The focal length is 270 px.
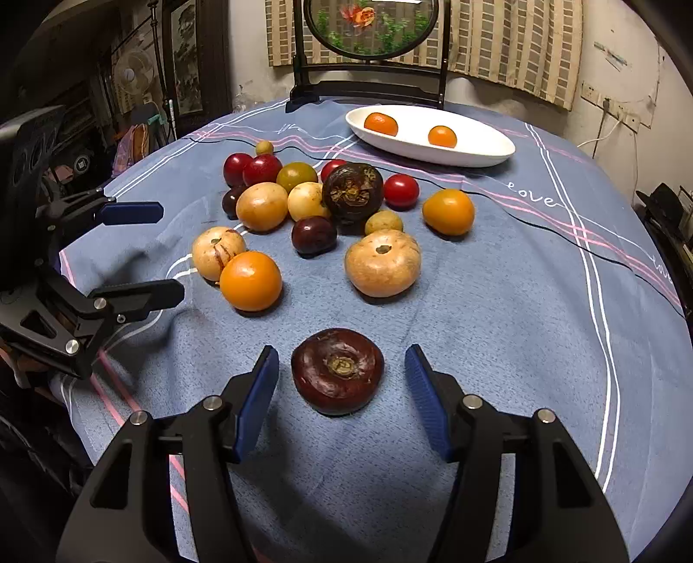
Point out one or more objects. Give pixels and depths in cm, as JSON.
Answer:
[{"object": "flat dark red fruit", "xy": [338, 370], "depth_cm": 11.3}]

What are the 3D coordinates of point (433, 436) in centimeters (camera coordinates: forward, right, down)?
(7.3, 3.0, 5.0)

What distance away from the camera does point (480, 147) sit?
1.106 feet

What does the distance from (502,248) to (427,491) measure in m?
0.180

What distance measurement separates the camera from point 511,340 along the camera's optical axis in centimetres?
13.3

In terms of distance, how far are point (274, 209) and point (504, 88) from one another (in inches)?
46.41

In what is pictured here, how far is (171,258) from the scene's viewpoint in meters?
0.182

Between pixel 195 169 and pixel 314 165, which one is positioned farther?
pixel 195 169

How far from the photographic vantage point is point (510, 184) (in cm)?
26.4

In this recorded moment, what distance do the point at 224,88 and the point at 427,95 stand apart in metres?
1.404

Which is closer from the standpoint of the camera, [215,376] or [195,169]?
[215,376]

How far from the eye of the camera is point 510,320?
0.143 metres

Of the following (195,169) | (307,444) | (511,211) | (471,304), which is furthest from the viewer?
(195,169)

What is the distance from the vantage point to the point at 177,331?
0.136 m

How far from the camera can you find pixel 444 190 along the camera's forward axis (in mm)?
193

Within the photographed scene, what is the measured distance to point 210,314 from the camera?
0.502 feet

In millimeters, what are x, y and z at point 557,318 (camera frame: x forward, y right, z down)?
(139, 148, 24)

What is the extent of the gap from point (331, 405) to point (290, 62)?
59.15 inches
